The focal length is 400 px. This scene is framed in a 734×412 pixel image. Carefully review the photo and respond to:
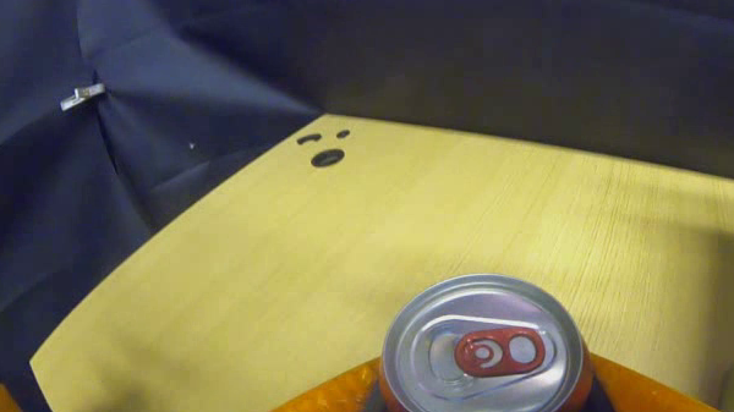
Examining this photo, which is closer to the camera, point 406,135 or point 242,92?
point 406,135

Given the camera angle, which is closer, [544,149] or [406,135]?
[544,149]

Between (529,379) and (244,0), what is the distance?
60.5 centimetres

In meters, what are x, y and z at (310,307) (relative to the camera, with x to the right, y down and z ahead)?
(-0.061, 0.113, 0.382)

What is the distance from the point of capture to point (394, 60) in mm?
497

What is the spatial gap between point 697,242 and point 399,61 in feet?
1.45

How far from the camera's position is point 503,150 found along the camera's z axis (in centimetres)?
51.4

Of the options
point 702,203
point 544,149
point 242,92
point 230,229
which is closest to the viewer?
point 702,203

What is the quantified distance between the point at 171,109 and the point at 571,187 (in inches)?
28.50

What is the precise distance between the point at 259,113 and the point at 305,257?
0.43 metres

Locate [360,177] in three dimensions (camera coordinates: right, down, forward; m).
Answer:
(-0.010, -0.044, 0.549)

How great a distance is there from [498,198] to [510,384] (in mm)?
376

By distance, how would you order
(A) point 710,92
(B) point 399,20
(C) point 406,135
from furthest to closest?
1. (C) point 406,135
2. (B) point 399,20
3. (A) point 710,92

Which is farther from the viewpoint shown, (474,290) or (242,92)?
(242,92)

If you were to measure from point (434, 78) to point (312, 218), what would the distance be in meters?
0.26

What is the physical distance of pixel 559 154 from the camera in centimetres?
47.4

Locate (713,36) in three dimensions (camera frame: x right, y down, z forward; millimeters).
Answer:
(294, -179, 217)

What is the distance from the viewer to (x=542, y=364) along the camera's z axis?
0.285 feet

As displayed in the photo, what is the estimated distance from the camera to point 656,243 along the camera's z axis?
0.31 meters

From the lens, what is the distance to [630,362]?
9.10 inches

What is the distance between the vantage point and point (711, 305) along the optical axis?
0.769ft

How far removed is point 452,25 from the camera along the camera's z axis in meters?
0.40

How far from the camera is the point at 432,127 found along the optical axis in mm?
614
